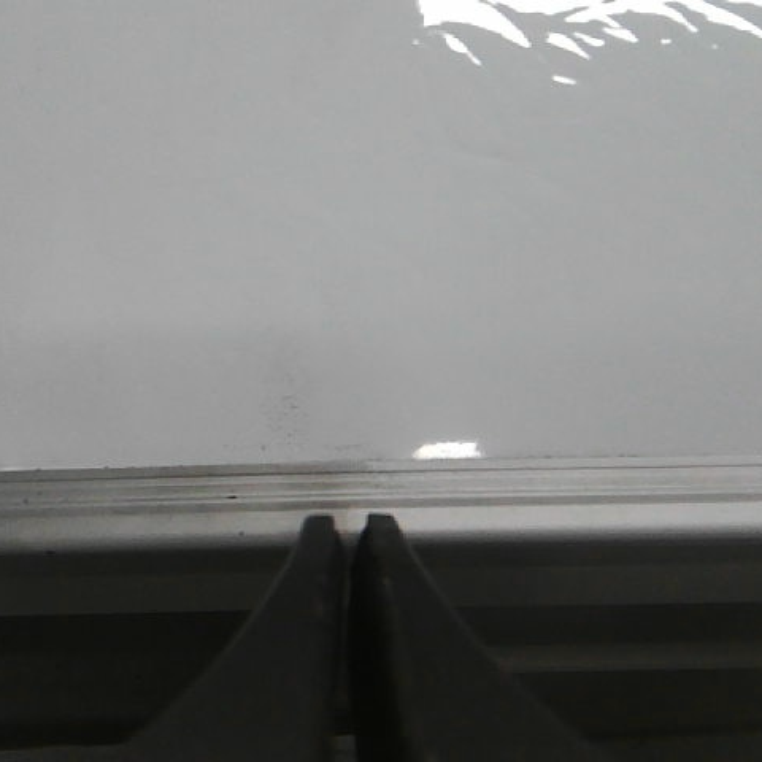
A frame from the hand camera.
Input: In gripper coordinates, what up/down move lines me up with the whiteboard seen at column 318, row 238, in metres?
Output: 0.030 m up
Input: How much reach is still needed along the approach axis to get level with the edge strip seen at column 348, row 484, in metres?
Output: 0.065 m
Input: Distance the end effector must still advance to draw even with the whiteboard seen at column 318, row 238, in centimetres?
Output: 9.3 cm
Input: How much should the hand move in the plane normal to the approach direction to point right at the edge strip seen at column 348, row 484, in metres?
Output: 0.001 m right, 0.023 m down
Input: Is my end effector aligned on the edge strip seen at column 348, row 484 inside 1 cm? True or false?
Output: false
